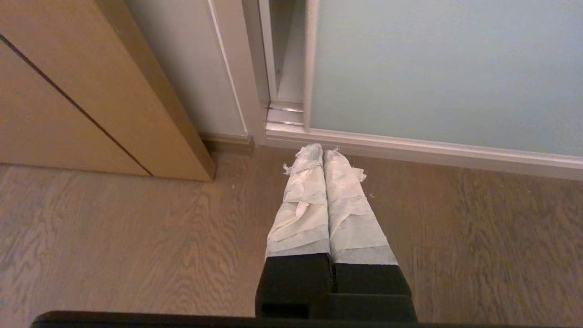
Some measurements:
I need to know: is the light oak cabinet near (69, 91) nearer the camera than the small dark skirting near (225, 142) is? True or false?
true
